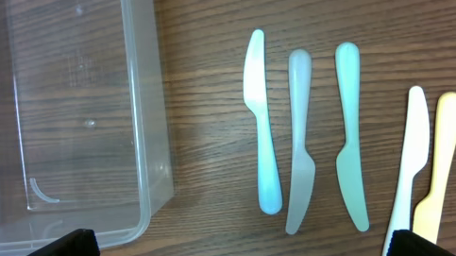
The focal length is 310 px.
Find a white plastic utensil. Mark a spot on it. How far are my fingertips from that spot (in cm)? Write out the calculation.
Where the fingertips would meet: at (237, 247), depth ≈ 9.5 cm
White plastic utensil: at (300, 61), depth ≈ 29.4 cm
Ahead = object depth - fingertip depth = 29.4 - 9.5 = 19.9 cm
Right of the fingertips ≈ 6.0 cm
Down from the fingertips ≈ -10.4 cm
Distance = sqrt(ahead^2 + right^2 + down^2) = sqrt(19.9^2 + 6.0^2 + (-10.4)^2) = 23.2 cm
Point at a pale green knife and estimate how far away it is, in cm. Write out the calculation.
Pixel: (346, 54)
Edge pixels: (344, 42), (354, 223)
Span in the image = sqrt((354 - 344)^2 + (223 - 42)^2) = 181 px
True span ≈ 17.0 cm
Distance from the camera = focal length * true span / span in the image = 310 * 17.0 / 181 = 29.1 cm
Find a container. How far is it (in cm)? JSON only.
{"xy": [48, 47], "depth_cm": 32.3}
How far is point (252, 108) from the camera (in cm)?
29.8
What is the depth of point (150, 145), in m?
0.240
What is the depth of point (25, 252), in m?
0.215
